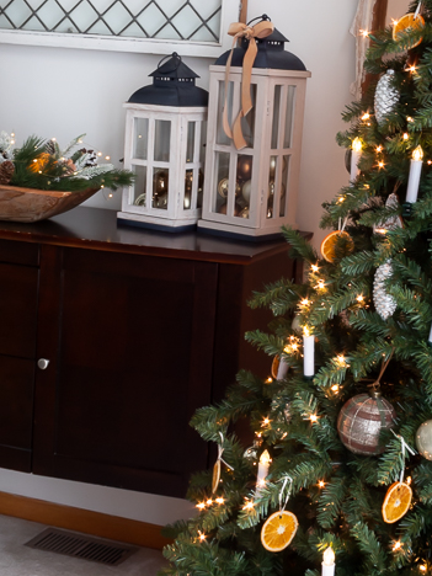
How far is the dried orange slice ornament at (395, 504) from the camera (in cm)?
161.9
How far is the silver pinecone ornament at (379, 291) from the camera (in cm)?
167.0
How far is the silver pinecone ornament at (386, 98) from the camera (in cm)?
174.6
